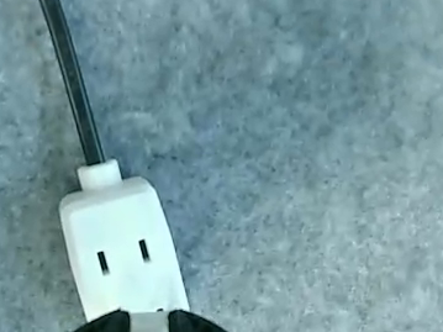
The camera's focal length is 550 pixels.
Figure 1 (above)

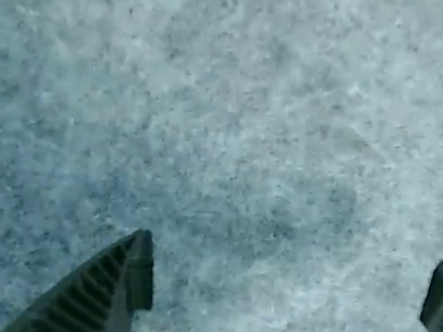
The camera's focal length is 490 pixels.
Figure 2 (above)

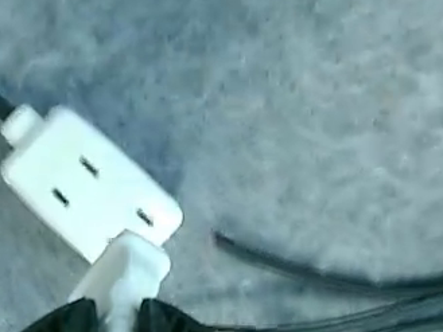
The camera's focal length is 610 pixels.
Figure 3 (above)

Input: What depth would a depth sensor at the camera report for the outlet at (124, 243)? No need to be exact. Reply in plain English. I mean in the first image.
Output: From the lens, the outlet at (124, 243) is about 158 mm away.
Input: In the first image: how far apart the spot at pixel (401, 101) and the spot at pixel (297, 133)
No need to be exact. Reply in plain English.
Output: In the real scene, the spot at pixel (401, 101) and the spot at pixel (297, 133) are separated by 42 mm, point to point.
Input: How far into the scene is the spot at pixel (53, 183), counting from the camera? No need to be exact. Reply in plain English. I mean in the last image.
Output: As far as I can tell, the spot at pixel (53, 183) is 175 mm from the camera.
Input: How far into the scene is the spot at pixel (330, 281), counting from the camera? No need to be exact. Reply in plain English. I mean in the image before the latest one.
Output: The depth of the spot at pixel (330, 281) is 142 mm.
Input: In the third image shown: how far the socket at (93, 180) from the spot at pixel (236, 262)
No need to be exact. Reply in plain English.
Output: The Euclidean distance from the socket at (93, 180) to the spot at pixel (236, 262) measures 60 mm.
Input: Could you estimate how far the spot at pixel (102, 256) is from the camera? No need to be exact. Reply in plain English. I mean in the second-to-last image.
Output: The spot at pixel (102, 256) appears at a camera distance of 111 mm.
